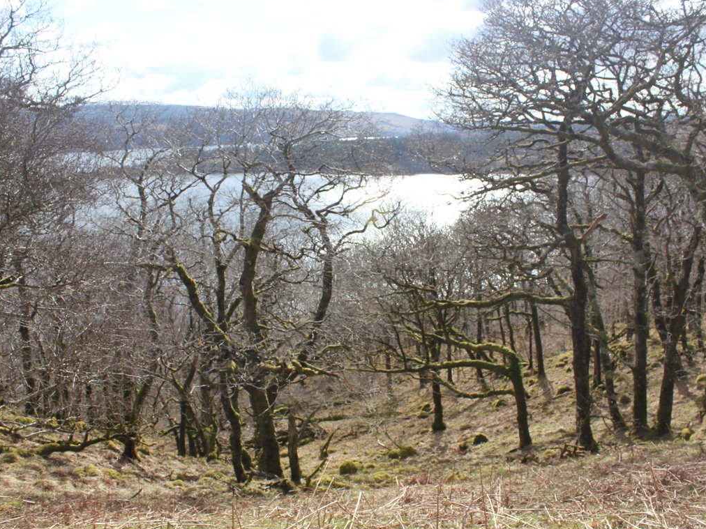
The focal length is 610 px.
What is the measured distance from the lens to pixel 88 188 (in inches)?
479

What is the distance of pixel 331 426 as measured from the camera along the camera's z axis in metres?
21.7

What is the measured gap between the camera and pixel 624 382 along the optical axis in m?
18.4

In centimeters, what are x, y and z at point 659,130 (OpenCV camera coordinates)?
(458, -200, 906)

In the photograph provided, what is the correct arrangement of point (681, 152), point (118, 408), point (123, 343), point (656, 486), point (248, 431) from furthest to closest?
point (248, 431) > point (118, 408) > point (123, 343) > point (681, 152) > point (656, 486)

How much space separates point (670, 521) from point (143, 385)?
33.8ft

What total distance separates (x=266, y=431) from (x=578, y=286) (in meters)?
6.35

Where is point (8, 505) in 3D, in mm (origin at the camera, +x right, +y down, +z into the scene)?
(-3307, 2321, 5999)

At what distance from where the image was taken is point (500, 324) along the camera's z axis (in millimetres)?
25596

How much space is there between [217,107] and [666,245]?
33.7 ft

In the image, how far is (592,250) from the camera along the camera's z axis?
52.6ft

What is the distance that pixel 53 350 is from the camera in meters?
7.73

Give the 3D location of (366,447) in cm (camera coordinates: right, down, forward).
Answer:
(43, 570, 1906)

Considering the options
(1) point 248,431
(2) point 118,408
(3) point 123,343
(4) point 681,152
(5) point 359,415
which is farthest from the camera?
(1) point 248,431

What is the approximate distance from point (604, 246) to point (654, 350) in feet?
21.1

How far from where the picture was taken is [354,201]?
42.5 feet

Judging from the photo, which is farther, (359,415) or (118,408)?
(359,415)

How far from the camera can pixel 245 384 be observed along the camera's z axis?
10.2m

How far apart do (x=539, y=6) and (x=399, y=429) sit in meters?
14.9

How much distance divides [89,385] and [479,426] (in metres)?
12.6

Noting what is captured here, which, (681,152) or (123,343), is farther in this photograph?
(123,343)

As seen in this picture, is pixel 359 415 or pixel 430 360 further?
pixel 359 415

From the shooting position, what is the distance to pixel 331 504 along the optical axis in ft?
14.0
